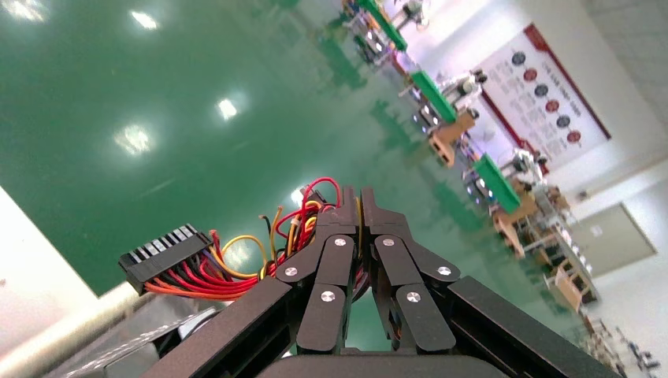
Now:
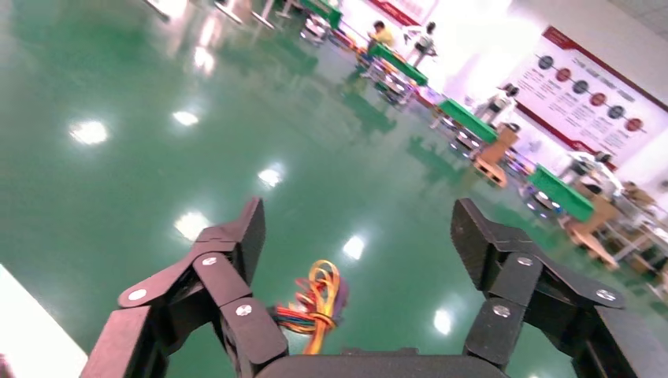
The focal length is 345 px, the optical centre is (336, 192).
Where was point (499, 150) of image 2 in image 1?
[455, 131]
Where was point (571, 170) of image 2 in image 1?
[512, 165]
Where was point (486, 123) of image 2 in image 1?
[450, 103]
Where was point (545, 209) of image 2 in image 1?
[480, 195]
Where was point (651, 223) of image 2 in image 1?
[561, 225]
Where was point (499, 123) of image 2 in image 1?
[461, 106]
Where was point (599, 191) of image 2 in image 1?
[529, 189]
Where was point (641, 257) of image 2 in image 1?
[545, 252]
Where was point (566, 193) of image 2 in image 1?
[502, 185]
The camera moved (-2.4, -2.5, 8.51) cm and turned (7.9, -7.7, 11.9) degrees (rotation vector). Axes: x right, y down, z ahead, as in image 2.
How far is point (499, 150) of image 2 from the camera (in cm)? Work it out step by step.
Match in image 1: (455, 131)
Lens distortion: small
Without the rotation = (455, 131) rotated by (-7.9, 7.7, -11.9) degrees = (495, 148)
Parallax in x = 495 - 499 = -4 px, too small to triangulate
Depth by eye ≈ 462.9 cm
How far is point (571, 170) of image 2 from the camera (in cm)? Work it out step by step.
Match in image 1: (512, 165)
Lens distortion: small
Without the rotation = (512, 165) rotated by (-7.9, 7.7, -11.9) degrees = (568, 169)
Parallax in x = 568 - 571 = -3 px, too small to triangulate
Depth by eye ≈ 486.7 cm
